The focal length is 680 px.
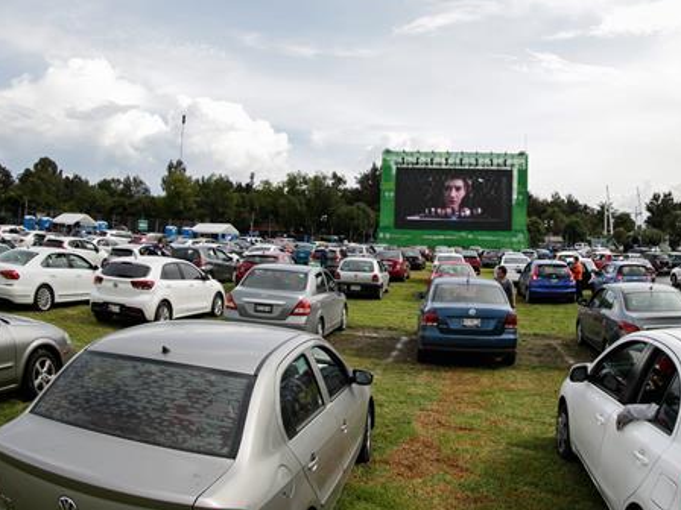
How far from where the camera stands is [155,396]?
4.44 m

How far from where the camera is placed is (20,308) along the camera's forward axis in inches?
680

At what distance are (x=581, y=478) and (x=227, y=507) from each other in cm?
394

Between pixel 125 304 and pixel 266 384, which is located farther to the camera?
pixel 125 304

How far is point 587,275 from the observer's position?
2548 centimetres

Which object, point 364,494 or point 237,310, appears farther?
point 237,310

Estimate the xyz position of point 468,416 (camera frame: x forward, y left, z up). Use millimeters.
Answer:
(8615, -1642, -2027)

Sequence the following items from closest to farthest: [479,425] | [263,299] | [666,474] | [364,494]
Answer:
[666,474] < [364,494] < [479,425] < [263,299]

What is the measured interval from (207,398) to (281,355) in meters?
0.66

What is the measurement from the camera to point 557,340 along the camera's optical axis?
14785 mm

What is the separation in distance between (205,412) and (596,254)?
5451cm

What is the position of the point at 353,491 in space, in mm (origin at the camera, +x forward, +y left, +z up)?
(6186, -154, -2039)

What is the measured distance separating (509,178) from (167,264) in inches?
1551

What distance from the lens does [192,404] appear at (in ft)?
14.2

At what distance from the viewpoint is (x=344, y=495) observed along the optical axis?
20.0 ft

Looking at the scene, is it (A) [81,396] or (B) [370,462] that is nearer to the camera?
(A) [81,396]

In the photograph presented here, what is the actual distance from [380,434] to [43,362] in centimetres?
416

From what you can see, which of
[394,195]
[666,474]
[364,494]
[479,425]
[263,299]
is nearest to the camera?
[666,474]

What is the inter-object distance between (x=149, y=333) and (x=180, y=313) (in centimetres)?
1105

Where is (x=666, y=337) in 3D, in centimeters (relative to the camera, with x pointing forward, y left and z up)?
(496, -249, -65)

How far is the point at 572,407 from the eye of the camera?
21.1 feet

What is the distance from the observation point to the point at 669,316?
10210mm

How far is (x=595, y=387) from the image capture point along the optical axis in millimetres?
5953
